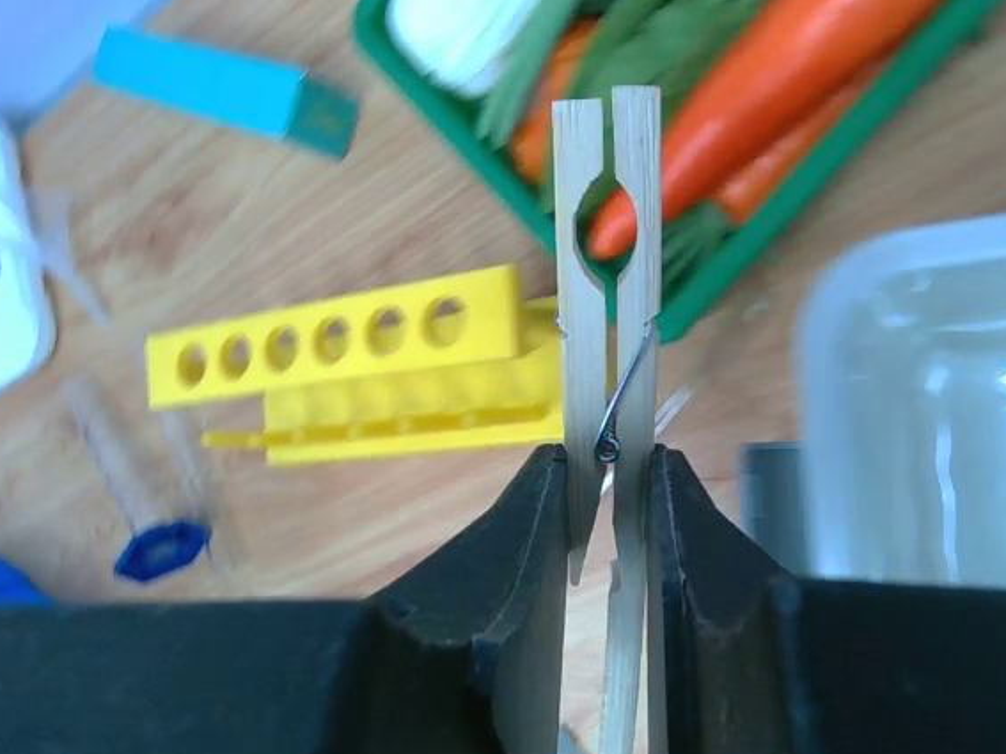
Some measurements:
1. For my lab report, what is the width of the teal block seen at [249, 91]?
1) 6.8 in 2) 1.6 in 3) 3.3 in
2) 1.6 in
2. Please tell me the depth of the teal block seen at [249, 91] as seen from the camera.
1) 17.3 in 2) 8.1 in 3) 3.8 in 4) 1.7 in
1) 17.3 in
